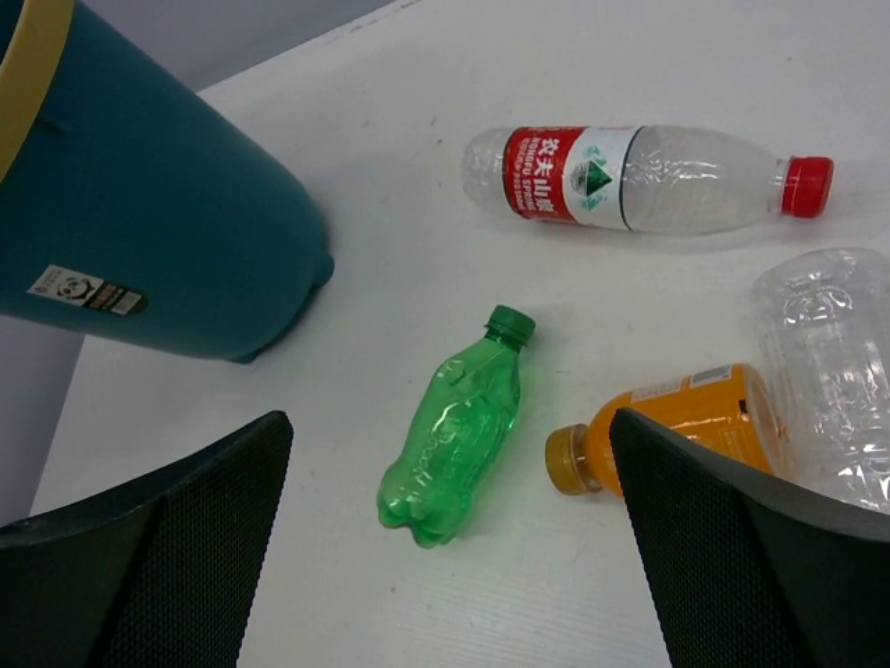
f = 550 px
Sorting by position in the frame with the lowest in the image listed first, which of the red-label bottle located at (647, 177) or the green bottle located at (456, 444) comes first?
=> the green bottle
If the red-label bottle located at (647, 177) were shoved to the left across the picture, would it head toward the middle or the edge?
=> the middle
If the red-label bottle located at (647, 177) swapped spots with whatever lies at the centre of the frame, would the red-label bottle located at (647, 177) head left or right?
=> left
Trimming the picture strip by strip from its bottom, does the green bottle located at (456, 444) survive longer than the red-label bottle located at (647, 177)?
=> no
